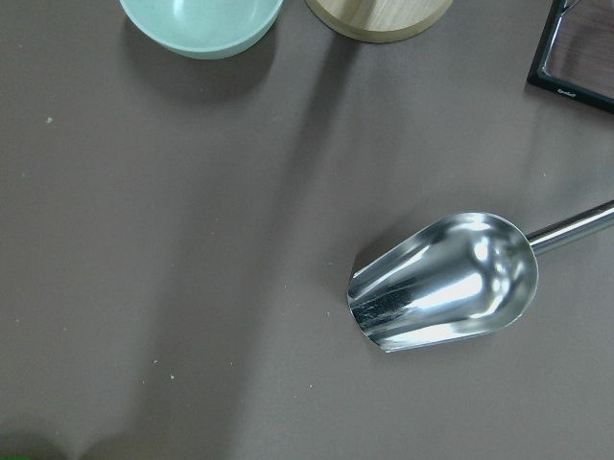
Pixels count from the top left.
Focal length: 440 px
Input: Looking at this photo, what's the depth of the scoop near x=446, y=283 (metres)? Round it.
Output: 0.36
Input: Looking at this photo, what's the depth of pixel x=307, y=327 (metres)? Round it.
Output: 0.38
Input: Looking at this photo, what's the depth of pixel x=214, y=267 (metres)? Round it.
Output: 0.38
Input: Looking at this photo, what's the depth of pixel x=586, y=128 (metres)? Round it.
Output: 0.39
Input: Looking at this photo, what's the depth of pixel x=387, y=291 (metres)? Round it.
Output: 0.37
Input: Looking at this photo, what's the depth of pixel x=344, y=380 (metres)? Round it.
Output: 0.38
